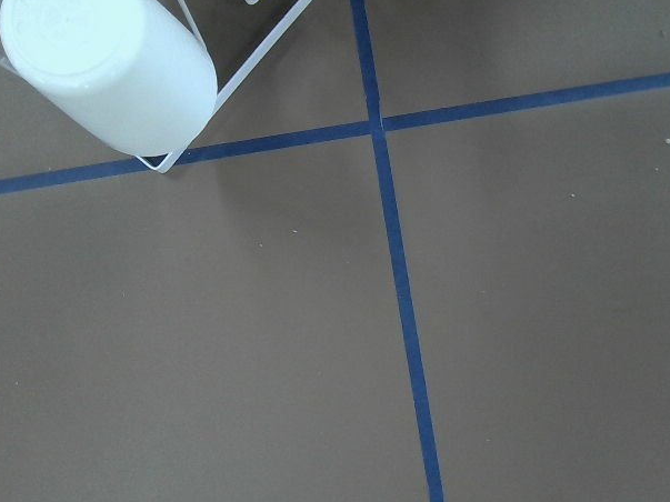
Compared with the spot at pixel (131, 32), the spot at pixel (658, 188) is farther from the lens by 14.9 cm.
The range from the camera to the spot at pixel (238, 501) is 35.8 cm.
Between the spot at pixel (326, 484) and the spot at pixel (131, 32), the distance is 30.1 cm.
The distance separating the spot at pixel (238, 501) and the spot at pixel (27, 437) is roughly 15.5 cm.
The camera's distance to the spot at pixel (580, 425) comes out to 35.3 cm.
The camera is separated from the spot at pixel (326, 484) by 35.7 cm.
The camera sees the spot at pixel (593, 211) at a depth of 35.4 cm.
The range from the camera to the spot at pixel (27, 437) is 36.2 cm.
